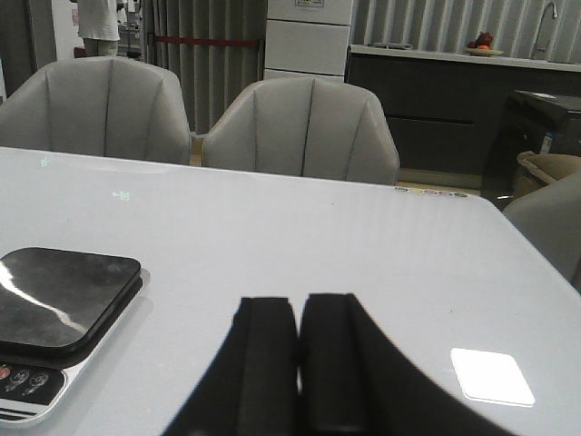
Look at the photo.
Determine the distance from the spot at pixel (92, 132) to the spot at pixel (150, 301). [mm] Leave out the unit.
860
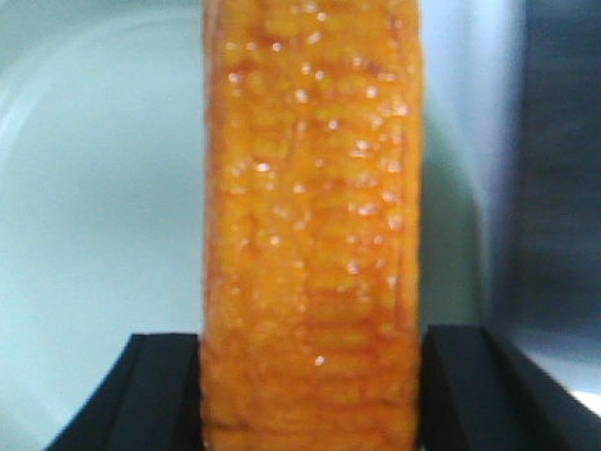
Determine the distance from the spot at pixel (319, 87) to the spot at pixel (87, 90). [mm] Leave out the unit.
152
